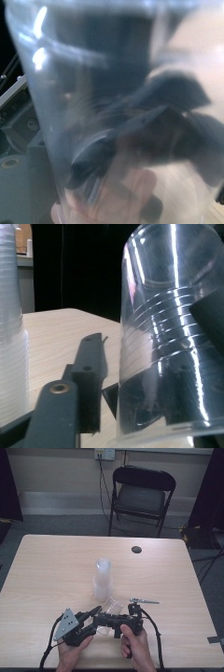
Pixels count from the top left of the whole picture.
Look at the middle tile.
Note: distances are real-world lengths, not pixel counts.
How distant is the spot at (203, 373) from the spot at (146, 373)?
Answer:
~24mm
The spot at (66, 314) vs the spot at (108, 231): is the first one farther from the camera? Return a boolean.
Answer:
false
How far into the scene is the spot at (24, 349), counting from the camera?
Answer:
~192mm
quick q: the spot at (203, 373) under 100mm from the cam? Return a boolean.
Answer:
true
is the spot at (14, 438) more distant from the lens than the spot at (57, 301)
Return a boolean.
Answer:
false
